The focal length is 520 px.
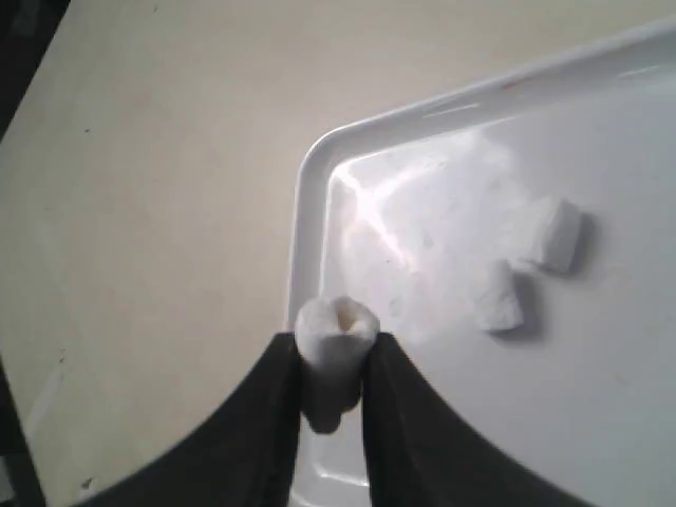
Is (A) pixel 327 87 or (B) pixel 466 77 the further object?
(A) pixel 327 87

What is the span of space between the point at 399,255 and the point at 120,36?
43.4 centimetres

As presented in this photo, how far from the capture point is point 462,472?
0.218ft

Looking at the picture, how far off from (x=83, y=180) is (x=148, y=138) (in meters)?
0.11

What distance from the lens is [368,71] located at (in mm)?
305

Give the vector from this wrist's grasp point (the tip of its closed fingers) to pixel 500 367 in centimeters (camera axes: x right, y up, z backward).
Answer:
(6.7, -2.3, -9.3)

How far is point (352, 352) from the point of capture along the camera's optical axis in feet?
0.34

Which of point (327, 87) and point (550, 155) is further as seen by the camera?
point (327, 87)

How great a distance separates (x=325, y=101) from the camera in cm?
32.2

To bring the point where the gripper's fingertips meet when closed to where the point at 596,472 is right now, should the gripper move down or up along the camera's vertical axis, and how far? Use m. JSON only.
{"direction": "down", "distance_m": 0.051}

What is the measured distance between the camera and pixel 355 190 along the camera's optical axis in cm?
28.9

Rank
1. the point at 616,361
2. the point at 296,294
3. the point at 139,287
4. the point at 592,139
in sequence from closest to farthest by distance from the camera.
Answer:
the point at 616,361 → the point at 592,139 → the point at 296,294 → the point at 139,287

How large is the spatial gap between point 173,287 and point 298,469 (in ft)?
0.55

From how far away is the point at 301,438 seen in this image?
0.27 metres

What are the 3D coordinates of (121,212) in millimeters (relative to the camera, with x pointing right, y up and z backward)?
(-183, 16, -447)

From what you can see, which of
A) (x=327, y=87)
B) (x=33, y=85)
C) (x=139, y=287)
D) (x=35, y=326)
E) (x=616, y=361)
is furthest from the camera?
(x=33, y=85)

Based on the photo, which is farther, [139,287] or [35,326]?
[35,326]

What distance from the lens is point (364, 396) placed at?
0.11 meters

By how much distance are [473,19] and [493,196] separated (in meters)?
0.10

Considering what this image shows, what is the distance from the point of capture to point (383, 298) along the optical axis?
0.849ft

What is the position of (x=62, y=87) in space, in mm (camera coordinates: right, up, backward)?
(-317, 168, -610)

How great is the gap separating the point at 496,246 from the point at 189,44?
33.6cm

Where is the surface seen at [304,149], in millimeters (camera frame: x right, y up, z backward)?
(-20, 51, -323)

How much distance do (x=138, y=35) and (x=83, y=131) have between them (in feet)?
0.38

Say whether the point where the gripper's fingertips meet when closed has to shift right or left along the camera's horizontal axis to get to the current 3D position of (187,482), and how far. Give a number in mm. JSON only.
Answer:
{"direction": "left", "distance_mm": 17}

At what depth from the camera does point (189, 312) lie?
13.94 inches

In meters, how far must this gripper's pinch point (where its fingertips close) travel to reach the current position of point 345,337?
0.02
